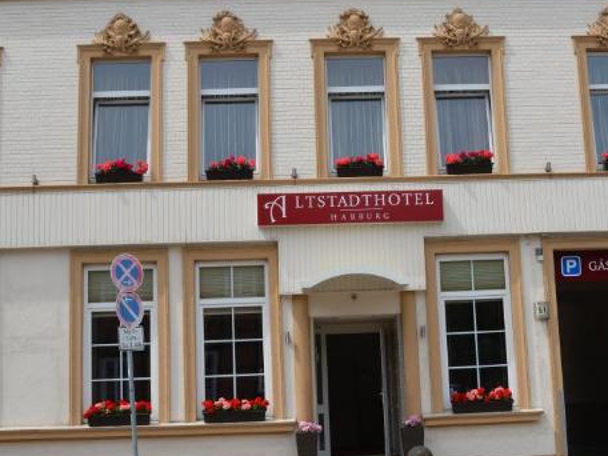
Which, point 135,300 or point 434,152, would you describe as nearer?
point 135,300

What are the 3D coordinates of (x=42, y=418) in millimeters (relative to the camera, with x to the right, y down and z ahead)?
(-4238, 3084, 17913)

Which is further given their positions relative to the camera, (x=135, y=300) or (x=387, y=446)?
(x=387, y=446)

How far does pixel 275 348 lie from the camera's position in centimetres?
1796

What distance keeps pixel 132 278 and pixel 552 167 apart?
7.86 m

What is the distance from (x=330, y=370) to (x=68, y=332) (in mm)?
4442

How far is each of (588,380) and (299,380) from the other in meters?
9.34

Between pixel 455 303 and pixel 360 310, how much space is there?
1648mm

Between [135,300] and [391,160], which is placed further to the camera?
[391,160]

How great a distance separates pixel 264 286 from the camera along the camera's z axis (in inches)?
716

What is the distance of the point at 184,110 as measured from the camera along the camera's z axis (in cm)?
1860

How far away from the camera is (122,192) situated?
60.0ft

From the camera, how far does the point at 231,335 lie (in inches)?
716

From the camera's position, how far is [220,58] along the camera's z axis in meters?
18.8

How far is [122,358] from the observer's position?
17955 millimetres

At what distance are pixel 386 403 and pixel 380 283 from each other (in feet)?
7.95

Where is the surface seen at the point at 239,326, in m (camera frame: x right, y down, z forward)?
(-1.07, 1.65, 18.18)

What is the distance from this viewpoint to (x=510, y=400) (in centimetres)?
1757

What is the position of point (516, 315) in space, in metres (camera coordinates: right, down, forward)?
(3.64, 1.50, 17.94)

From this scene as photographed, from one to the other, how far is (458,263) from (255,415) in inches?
168

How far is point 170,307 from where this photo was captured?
59.4 feet
